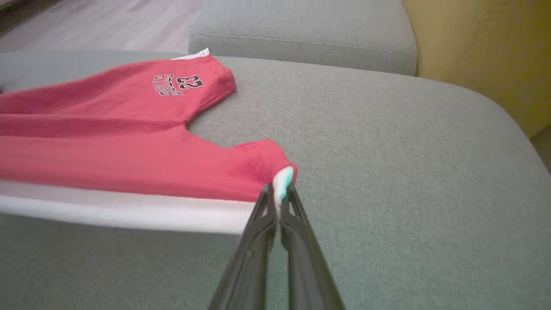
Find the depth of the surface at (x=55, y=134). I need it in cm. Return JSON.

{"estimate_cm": 21.9}

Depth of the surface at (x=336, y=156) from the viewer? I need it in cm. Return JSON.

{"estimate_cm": 23.3}

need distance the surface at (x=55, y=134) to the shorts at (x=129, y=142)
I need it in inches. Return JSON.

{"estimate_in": 3.6}

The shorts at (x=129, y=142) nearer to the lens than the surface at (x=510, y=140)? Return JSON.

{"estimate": true}

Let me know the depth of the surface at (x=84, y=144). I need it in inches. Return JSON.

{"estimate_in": 8.1}

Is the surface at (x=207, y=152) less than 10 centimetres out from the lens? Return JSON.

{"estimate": false}

